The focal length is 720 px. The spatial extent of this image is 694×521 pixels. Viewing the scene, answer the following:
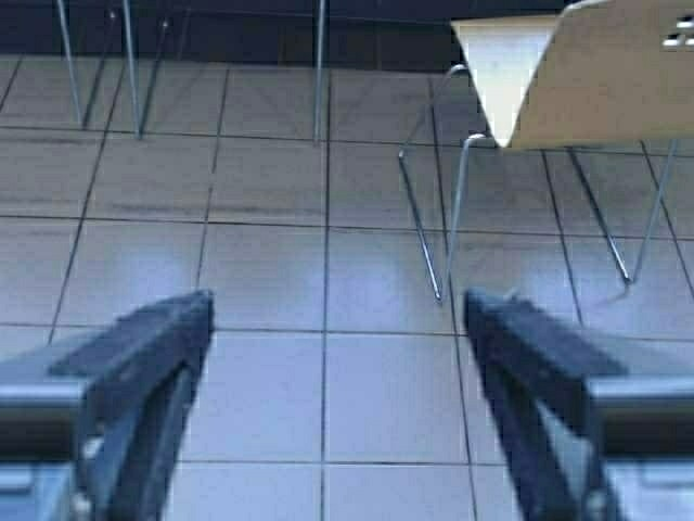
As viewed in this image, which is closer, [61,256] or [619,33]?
[619,33]

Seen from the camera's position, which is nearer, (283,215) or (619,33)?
(619,33)

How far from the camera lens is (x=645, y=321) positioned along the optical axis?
1.556m

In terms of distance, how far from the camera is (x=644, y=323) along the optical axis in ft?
5.091

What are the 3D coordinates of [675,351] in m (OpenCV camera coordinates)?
(0.696, 0.153, 1.513)

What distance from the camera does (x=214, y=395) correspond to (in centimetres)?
139.6

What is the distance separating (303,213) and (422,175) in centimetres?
31.3

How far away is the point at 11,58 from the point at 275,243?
34.96 inches

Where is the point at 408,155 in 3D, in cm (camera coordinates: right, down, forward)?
(15.1, -30.5, 176.4)

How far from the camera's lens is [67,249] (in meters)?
1.544

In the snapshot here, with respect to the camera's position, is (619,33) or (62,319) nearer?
(619,33)

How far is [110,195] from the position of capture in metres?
1.628

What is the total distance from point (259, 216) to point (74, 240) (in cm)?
40.6

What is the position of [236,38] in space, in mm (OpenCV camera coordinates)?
(-298, -654, 1941)

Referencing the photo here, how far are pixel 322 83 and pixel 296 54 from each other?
4.95 inches

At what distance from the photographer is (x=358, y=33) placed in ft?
6.532

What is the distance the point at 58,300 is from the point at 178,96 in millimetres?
630

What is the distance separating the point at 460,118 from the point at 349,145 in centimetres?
30.8

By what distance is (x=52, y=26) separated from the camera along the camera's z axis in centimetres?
190.6

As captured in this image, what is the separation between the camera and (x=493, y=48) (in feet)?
4.595

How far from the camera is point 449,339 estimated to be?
58.92 inches
